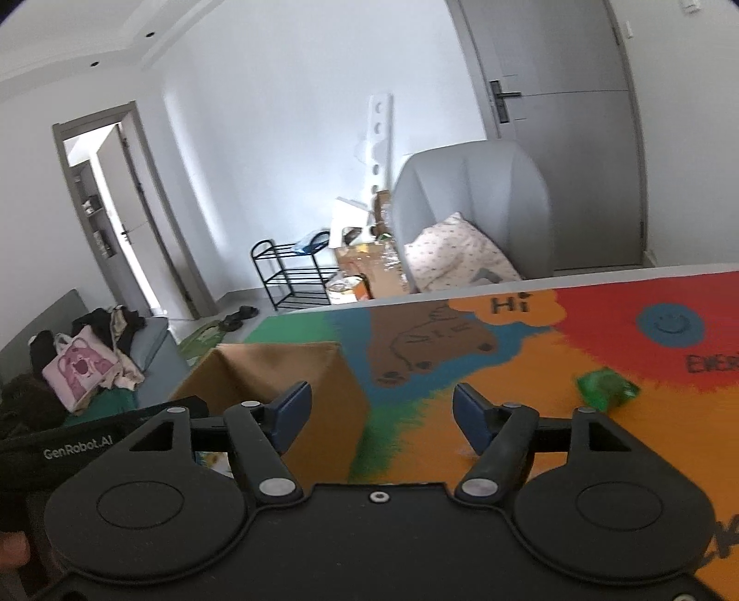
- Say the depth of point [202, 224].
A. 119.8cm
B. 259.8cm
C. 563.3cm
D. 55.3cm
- B
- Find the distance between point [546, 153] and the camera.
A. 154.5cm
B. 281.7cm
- A
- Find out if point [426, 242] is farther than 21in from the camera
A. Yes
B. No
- A
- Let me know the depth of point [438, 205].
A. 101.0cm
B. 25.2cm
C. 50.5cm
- A
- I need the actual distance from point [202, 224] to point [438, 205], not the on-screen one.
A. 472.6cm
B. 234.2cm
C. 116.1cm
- B
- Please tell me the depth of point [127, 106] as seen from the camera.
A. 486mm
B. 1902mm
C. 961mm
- B
